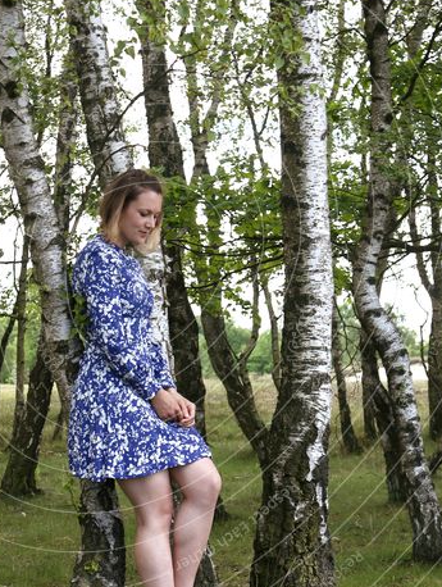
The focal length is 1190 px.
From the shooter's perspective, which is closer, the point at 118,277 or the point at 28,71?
the point at 118,277

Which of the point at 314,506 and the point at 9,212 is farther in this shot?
the point at 9,212

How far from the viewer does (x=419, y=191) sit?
1242 cm

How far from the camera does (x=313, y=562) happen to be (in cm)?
800

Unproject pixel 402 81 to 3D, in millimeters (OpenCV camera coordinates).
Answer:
(1990, -2326, 13195)

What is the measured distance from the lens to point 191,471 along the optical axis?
6.76 metres

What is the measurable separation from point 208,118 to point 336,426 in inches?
394

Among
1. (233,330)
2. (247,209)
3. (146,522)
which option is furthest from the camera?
(233,330)

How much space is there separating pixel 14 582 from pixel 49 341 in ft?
15.0

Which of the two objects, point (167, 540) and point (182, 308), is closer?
point (167, 540)

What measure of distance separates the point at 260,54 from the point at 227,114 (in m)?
8.03

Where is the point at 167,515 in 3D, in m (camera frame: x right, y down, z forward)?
(-0.30, 1.25, 6.69)

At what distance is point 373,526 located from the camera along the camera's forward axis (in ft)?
46.5

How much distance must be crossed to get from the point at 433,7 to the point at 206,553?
24.7ft

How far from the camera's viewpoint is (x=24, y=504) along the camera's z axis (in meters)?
16.4

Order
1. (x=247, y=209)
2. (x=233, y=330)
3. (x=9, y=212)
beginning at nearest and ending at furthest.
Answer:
1. (x=9, y=212)
2. (x=247, y=209)
3. (x=233, y=330)

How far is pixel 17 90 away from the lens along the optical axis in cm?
746

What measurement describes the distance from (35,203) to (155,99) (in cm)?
452

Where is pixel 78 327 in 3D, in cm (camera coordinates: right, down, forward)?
(-87, 21, 722)

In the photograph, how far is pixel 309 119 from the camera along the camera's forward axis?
8.31 meters

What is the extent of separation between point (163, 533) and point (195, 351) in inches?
196

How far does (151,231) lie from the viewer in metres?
6.92

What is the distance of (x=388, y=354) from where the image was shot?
11.3m
